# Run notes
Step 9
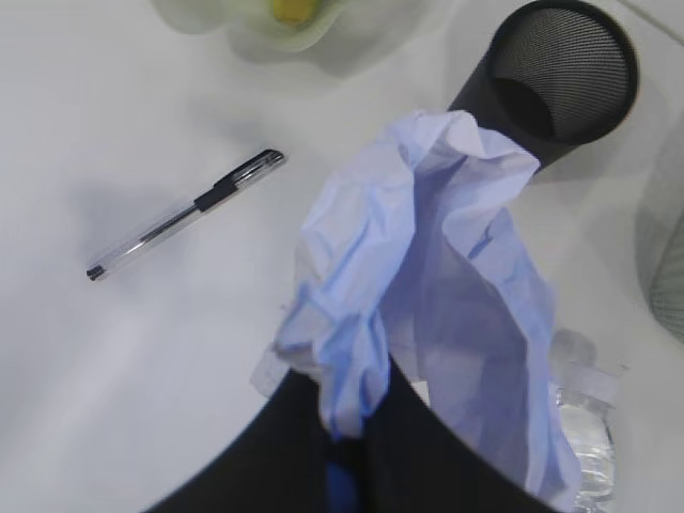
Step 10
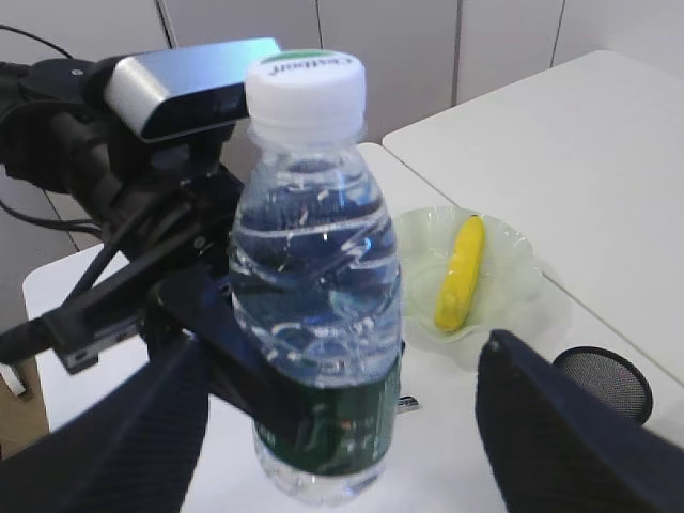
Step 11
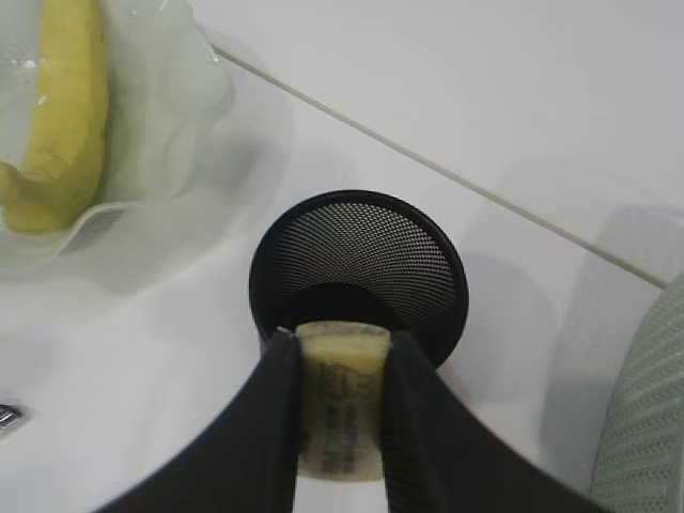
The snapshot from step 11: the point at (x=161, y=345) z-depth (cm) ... 28.4
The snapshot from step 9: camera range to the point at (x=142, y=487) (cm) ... 34.2
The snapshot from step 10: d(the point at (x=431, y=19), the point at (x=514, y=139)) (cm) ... 75.0
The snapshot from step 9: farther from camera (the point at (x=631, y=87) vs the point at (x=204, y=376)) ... point at (x=204, y=376)
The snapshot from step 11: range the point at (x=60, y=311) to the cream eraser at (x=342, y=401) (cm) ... 23.9
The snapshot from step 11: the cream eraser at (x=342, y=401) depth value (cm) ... 10.7
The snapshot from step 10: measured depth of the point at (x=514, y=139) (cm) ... 93.5
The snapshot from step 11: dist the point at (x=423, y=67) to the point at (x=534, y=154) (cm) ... 10.8
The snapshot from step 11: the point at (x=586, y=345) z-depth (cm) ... 30.4
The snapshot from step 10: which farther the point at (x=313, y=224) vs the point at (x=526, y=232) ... point at (x=526, y=232)
